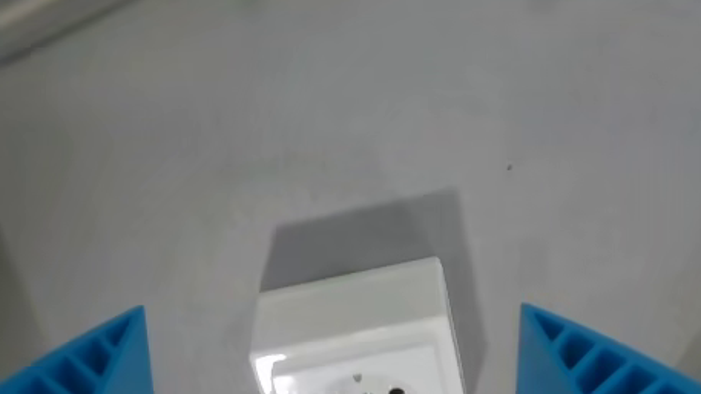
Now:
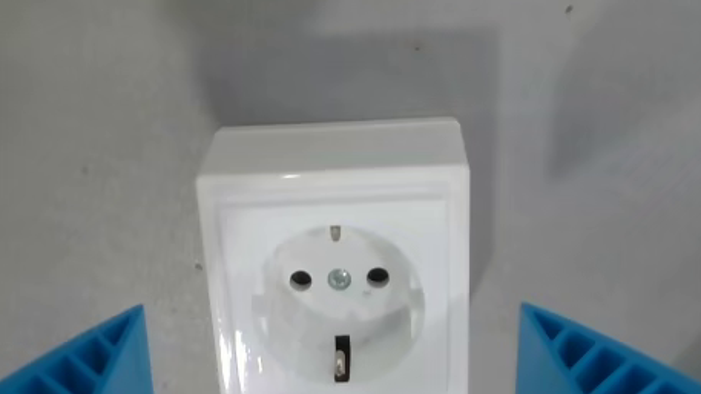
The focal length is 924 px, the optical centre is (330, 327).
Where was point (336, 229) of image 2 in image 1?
[357, 375]
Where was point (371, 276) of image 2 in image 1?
[392, 393]
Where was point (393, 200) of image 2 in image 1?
[395, 349]
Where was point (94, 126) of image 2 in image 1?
[164, 306]
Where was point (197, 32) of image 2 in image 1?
[230, 229]
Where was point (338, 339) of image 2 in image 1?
out of view
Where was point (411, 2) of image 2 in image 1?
[387, 181]
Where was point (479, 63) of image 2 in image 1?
[447, 214]
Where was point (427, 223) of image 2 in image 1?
[422, 361]
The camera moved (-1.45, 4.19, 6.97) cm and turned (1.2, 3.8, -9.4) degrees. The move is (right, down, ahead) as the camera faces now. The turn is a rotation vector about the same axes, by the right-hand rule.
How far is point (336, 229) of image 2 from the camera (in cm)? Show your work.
Same point in image 1: (357, 375)
Lens distortion: small
Corrected for the turn = (357, 375) rotated by (-1.2, -3.8, 9.4) degrees = (286, 393)
Parallax in y = 393 − 229 = 164 px
Pixels from centre = 393 − 327 = 66 px
Depth = (focal length × move down − pixels from centre × move ahead) ÷ parallax = (924 × 4.19 − 66 × 6.97) ÷ 164 = (3871.56 − 460.02) ÷ 164 = 3411.54 ÷ 164 = 20.8 cm
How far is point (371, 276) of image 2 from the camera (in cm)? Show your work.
Same point in image 1: (392, 393)
Lens distortion: small
Corrected for the turn = (392, 393) rotated by (-1.2, -3.8, 9.4) degrees = (318, 416)
Parallax in y = 416 − 276 = 140 px
Pixels from centre = 416 − 327 = 89 px
Depth = (focal length × move down − pixels from centre × move ahead) ÷ parallax = (924 × 4.19 − 89 × 6.97) ÷ 140 = (3871.56 − 620.33) ÷ 140 = 3251.23 ÷ 140 = 23.2 cm
